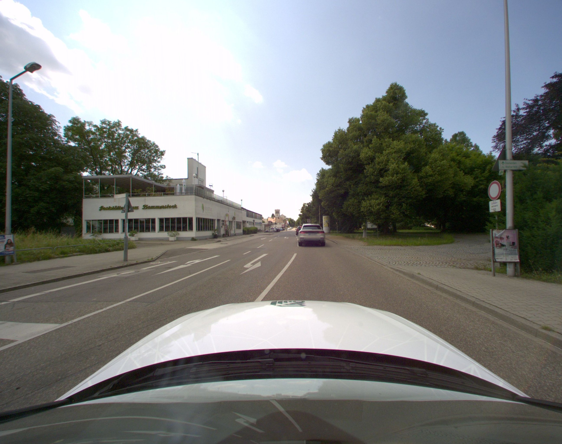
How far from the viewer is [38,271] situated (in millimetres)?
7738

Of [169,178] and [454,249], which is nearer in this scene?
[454,249]

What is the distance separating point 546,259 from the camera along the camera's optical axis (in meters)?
5.24

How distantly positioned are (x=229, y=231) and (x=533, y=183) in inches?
1259

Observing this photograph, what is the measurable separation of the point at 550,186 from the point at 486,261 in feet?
11.4

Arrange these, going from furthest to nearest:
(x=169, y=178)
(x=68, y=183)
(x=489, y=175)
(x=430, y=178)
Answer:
1. (x=169, y=178)
2. (x=489, y=175)
3. (x=68, y=183)
4. (x=430, y=178)

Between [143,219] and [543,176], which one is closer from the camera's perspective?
[543,176]

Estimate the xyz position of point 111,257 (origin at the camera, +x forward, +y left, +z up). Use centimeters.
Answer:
(1126, 932, -192)

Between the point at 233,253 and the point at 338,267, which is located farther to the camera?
the point at 233,253

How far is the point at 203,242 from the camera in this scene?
21.4m

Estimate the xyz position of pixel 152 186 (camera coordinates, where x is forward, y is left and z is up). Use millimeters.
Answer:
(27126, 17040, 4288)

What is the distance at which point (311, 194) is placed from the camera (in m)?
50.0

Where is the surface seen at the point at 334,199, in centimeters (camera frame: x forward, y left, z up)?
(2344, -552, 238)

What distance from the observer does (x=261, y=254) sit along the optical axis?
36.5 feet

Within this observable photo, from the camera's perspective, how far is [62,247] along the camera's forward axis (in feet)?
40.1

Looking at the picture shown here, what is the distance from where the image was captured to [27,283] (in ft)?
20.9

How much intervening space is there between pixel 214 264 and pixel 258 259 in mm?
1862

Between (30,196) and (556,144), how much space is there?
4196cm

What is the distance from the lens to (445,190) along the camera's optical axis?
19.7 meters

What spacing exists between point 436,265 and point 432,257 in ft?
6.43

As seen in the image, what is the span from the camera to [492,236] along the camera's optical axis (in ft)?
18.8

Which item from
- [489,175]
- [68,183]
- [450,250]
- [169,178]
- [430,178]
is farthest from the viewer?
[169,178]

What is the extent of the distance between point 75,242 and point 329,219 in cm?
3834
